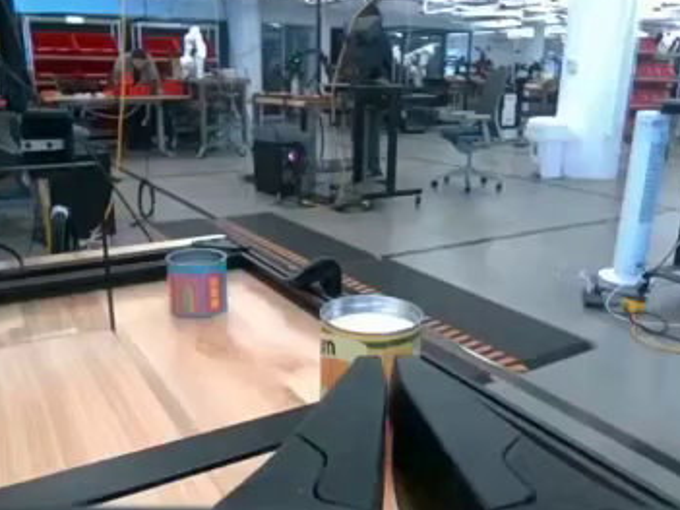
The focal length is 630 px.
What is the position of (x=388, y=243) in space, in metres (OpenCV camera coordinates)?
(0.316, -0.072, 4.212)

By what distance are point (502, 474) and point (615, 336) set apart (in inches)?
123.26

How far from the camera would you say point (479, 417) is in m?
0.079

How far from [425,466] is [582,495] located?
0.023 m

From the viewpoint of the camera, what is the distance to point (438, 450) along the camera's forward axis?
0.074 metres

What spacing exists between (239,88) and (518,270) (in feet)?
9.767

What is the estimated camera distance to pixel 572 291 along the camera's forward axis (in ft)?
11.215

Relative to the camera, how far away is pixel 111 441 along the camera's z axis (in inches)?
14.45

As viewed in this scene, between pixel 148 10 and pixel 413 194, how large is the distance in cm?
267.2

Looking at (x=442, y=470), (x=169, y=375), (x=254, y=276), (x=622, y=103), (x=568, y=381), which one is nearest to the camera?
(x=442, y=470)

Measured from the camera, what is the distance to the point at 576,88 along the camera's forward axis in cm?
496.6

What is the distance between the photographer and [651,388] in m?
2.442

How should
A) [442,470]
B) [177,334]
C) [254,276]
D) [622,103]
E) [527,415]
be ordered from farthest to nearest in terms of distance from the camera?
1. [622,103]
2. [254,276]
3. [177,334]
4. [527,415]
5. [442,470]

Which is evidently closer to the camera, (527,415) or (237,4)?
(527,415)

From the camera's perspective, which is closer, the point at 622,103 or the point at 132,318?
the point at 132,318

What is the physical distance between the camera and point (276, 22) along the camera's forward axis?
214.57 inches

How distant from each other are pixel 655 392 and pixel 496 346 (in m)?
0.636

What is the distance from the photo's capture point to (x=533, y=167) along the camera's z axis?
18.956 ft

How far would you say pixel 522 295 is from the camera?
3373mm

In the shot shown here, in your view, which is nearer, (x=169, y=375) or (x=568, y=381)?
(x=169, y=375)

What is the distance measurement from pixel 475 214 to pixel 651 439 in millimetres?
2986

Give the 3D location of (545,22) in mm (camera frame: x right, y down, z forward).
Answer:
(1784, -2022, 5606)

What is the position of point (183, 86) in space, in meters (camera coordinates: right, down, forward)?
(-1.333, -1.419, 5.352)
